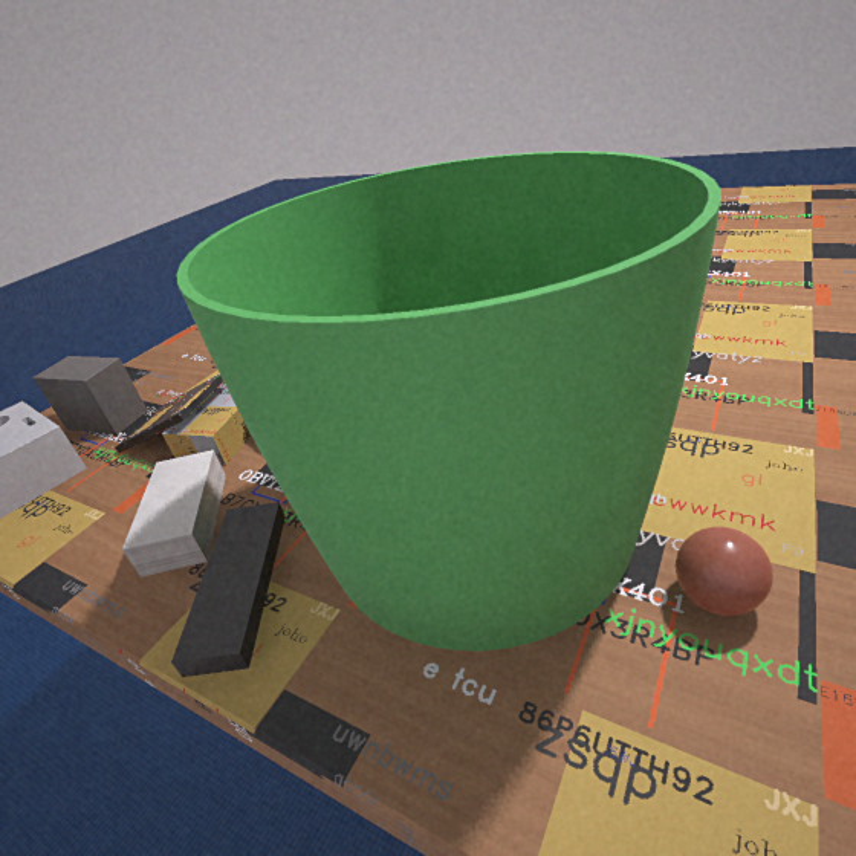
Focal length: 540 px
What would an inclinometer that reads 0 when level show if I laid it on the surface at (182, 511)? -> 0°
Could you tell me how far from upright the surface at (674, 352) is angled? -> 3°
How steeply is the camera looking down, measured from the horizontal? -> 35°
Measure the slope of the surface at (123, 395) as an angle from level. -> 90°
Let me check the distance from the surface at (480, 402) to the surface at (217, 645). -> 20 cm
